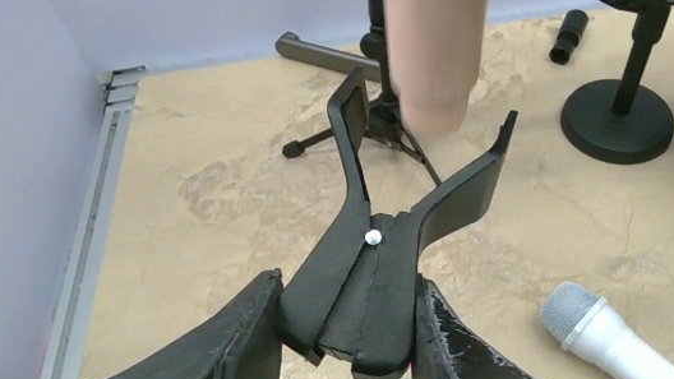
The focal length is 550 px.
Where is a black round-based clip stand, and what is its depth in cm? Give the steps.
Pixel: (623, 135)
Edges: (561, 110), (672, 134)
Apparent span = √((672 − 561)² + (134 − 110)²) = 114 px
True span ≈ 10.8 cm
Depth = focal length × true span / apparent span = 550 × 10.8 / 114 = 52.1 cm
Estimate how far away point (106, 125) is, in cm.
65.4
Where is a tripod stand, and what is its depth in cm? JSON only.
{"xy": [387, 132], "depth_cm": 54.2}
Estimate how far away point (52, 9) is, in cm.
62.1
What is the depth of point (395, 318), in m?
0.122
